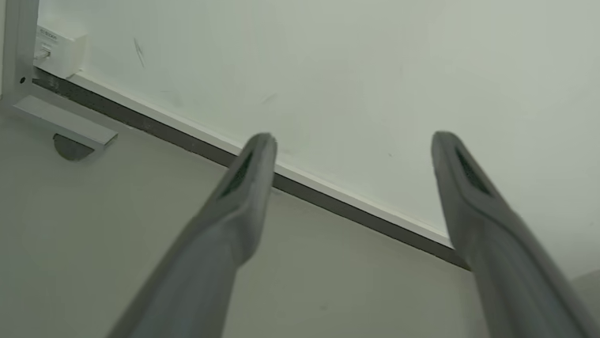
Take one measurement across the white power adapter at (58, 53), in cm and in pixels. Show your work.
Actual size ≈ 10.1 cm
Endpoints: (55, 75), (63, 24)
Size in the image = √((63 − 55)² + (75 − 24)²) = 52 px
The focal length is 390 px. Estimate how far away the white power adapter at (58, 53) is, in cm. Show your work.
Distance = focal length × actual size ÷ size in the image = 390 × 10.1 ÷ 52 = 75.8 cm
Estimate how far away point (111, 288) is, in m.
0.546
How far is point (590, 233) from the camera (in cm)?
86.5
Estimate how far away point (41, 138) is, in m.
0.689
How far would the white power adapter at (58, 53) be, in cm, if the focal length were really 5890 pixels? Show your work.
Distance = focal length × actual size ÷ size in the image = 5890 × 10.1 ÷ 52 = 1144.0 cm
